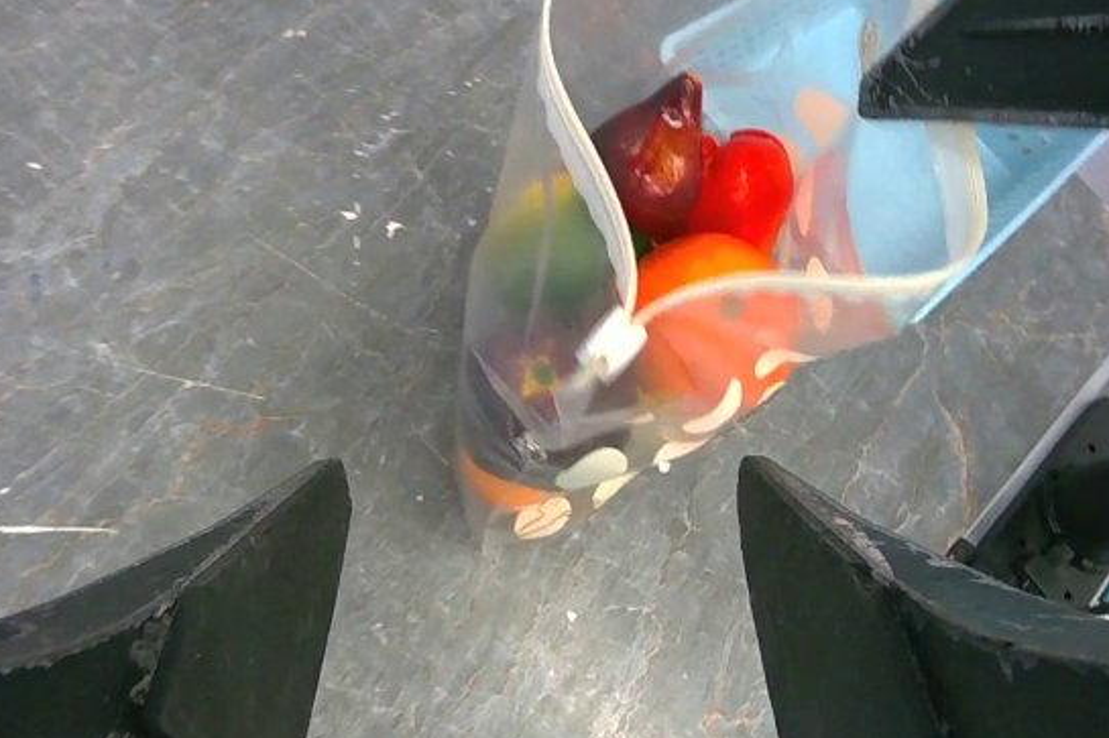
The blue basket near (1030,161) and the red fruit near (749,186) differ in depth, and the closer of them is the red fruit.
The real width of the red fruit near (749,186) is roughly 35 millimetres.
